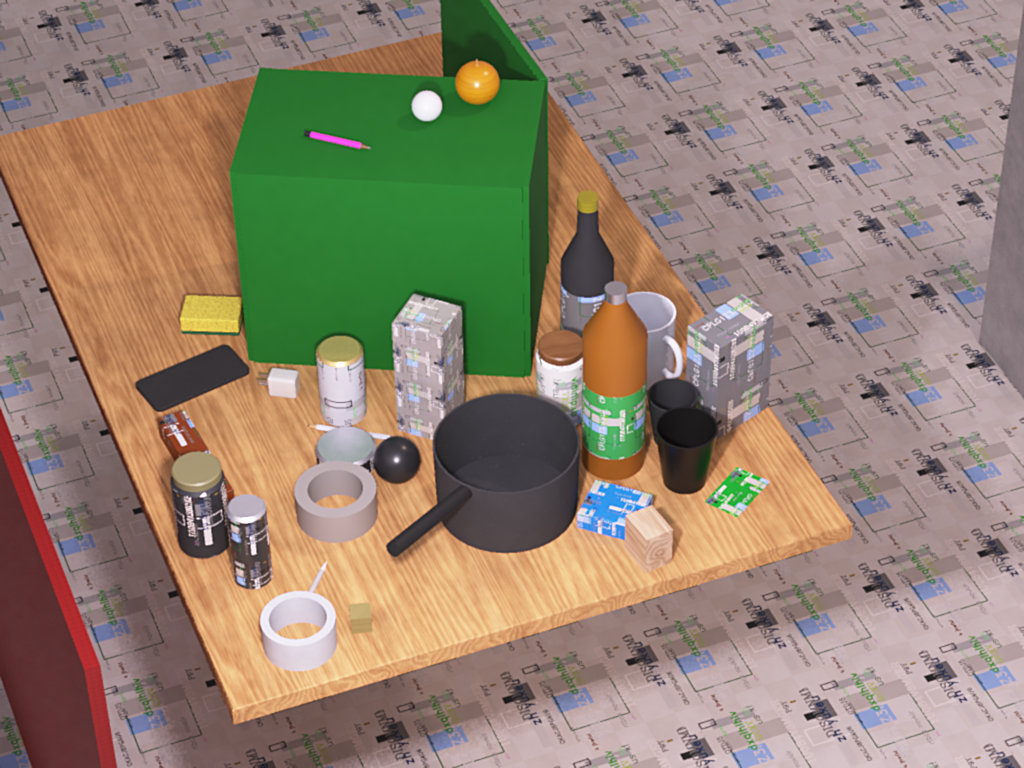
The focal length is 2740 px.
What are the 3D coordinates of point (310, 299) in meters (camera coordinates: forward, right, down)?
(3.919, -0.288, -0.121)

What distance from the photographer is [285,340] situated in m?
3.976

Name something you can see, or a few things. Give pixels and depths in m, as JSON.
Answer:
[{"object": "pencil", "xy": [334, 140], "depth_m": 3.825}, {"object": "phone", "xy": [192, 378], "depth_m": 3.974}]

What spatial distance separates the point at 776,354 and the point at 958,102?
957mm

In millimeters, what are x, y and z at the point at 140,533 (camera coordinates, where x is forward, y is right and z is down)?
(5059, -686, 276)

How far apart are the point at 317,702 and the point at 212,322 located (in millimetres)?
957

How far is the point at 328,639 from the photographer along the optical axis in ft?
11.635

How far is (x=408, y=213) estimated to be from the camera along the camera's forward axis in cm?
379.6

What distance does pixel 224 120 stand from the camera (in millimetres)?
4459

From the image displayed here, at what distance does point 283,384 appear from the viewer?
3.931 m

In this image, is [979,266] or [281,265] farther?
[979,266]

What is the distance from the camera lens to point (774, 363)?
539.1cm

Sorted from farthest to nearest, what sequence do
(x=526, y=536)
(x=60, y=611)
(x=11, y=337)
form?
1. (x=11, y=337)
2. (x=526, y=536)
3. (x=60, y=611)

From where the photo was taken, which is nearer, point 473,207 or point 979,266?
point 473,207

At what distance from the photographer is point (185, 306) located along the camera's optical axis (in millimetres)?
4062

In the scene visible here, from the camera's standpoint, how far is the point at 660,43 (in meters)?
6.217

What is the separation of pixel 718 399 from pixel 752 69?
2439 mm

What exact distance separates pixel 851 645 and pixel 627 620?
0.398m
